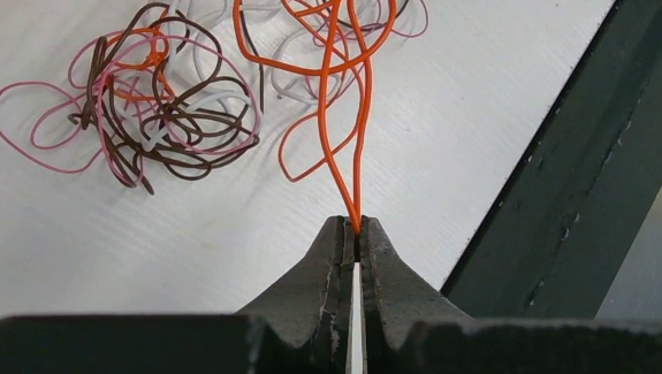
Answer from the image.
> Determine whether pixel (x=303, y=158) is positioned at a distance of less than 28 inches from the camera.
yes
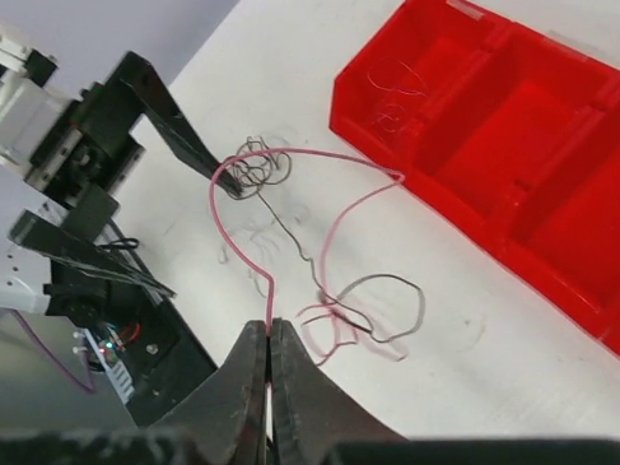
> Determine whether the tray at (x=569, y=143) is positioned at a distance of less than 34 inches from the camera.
yes
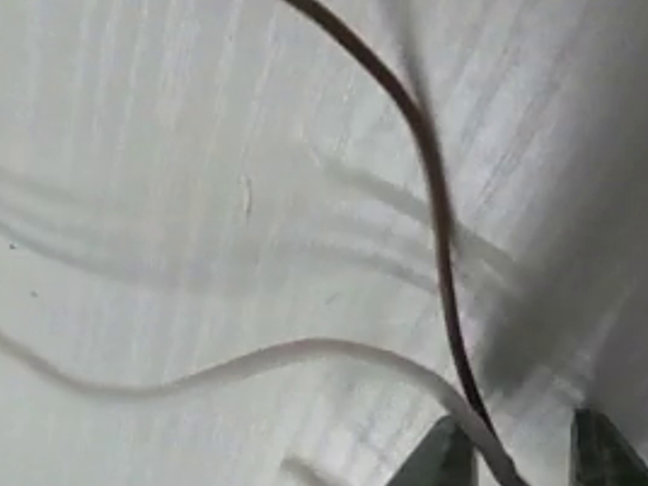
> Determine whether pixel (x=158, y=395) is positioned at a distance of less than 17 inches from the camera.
yes
